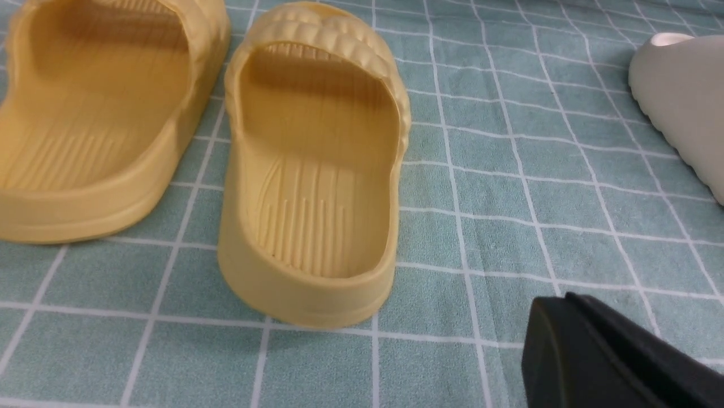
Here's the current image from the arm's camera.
Tell me the distance between the spot at (x=490, y=41) and the spot at (x=643, y=214). In inches, please. A rough figure will do. Leave out the unit.
8
Less than 4.6 inches from the camera: is that where the spot at (x=103, y=160) is?
no
Could you estimate how far the spot at (x=490, y=41) is from the camera, in inches? A rough figure will do. Leave out the unit.
17
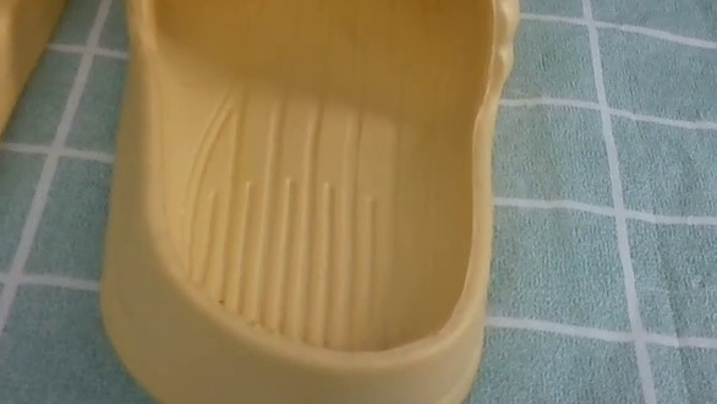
Tell me the distance between the spot at (x=230, y=236) and the spot at (x=450, y=196). In inches, please. A rough figure will do. Leave out the unit.
2
Less than 11 inches from the camera: is that where the spot at (x=201, y=315) is?
yes
Could you estimate how far the spot at (x=278, y=116) is from the camera, in inches? A rough figure will do. Leave out the unit.
11
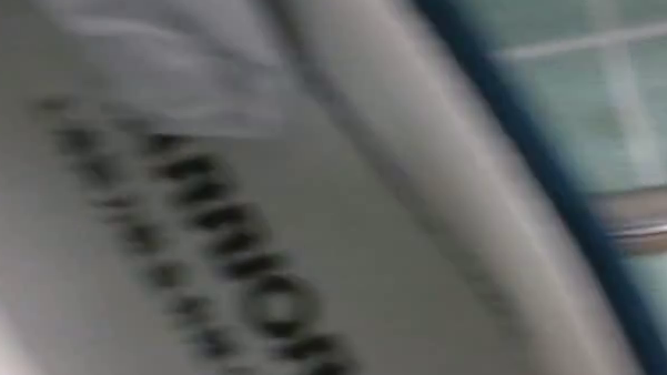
Tell me the distance between the spot at (x=524, y=46) and the spot at (x=625, y=73). In inches, please. A rough figure will do. Leave out the unit.
1
Less than 20 inches from the camera: is that where the spot at (x=659, y=49) is?
yes
Could you estimate how far the spot at (x=524, y=46) is from the camera, in inches? A rough figure will do. Leave out the unit.
10
